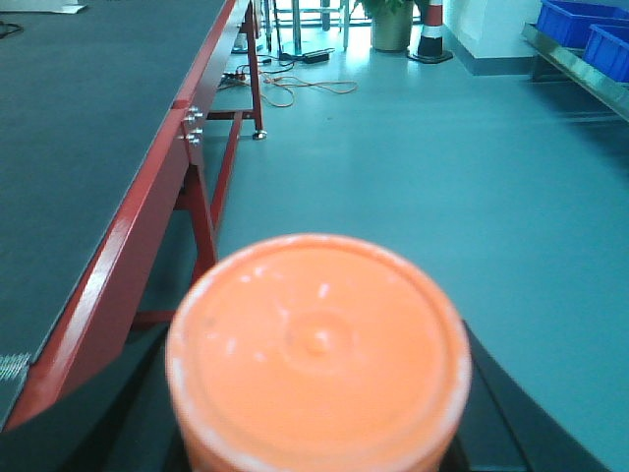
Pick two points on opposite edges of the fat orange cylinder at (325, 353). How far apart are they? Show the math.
Real span: about 5.3 cm
Opposite edges: (166, 353), (469, 353)
Apparent span = 469 - 166 = 303 px
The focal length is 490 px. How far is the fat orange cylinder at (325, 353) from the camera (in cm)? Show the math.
Distance from the camera = focal length * real span / apparent span = 490 * 5.3 / 303 = 8.6 cm
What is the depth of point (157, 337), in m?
0.105
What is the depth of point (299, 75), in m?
3.130
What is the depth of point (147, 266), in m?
0.698
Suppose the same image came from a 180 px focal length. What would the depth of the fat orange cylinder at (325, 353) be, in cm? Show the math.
Distance from the camera = focal length * real span / apparent span = 180 * 5.3 / 303 = 3.1 cm
